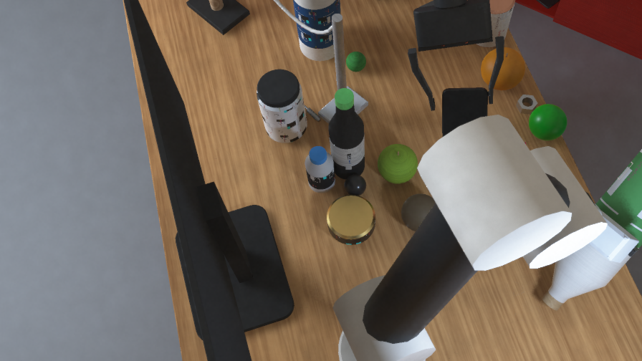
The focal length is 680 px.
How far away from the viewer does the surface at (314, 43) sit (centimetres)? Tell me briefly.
Roughly 133.5 centimetres from the viewpoint.

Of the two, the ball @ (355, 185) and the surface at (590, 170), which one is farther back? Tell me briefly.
That's the surface at (590, 170).

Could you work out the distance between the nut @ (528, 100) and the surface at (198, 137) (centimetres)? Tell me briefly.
Straight line: 63.6 centimetres.

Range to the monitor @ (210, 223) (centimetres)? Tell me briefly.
I'd estimate 94.3 centimetres.

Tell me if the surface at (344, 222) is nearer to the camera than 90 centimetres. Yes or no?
no

